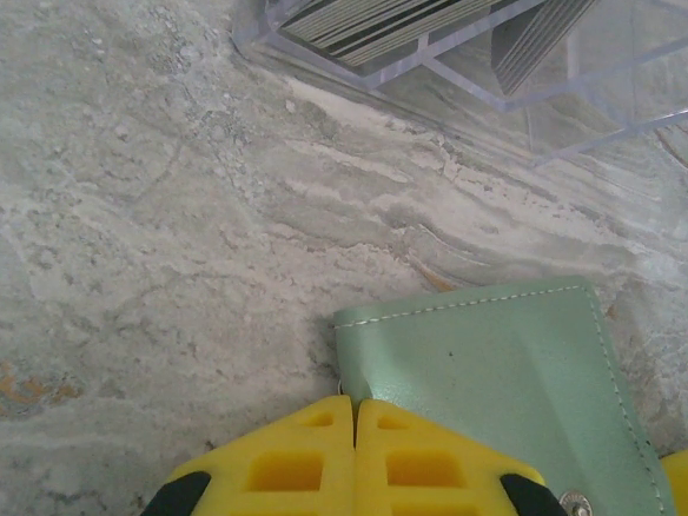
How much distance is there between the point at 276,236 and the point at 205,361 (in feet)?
0.097

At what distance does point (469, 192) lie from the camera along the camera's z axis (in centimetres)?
12.8

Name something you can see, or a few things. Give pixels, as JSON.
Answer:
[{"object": "clear stand", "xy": [530, 99]}]

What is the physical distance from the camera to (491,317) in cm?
10.5

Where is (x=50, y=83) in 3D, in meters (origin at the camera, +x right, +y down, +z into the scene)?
(-0.055, -0.033, 0.086)

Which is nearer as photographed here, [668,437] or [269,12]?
[269,12]

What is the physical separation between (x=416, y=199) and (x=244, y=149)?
4.5cm

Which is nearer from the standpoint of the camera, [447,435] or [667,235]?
[447,435]

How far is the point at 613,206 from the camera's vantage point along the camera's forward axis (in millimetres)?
156

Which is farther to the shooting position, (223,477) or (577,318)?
(577,318)

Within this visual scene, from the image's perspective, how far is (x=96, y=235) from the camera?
0.084 m

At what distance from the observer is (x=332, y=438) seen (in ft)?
0.238

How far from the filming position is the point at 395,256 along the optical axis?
112mm

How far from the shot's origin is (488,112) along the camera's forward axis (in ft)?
0.454

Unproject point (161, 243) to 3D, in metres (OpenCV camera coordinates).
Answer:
(-0.035, -0.003, 0.089)

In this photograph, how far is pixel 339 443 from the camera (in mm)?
71

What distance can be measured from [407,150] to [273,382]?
0.222 ft

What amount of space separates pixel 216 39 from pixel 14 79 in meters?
0.041
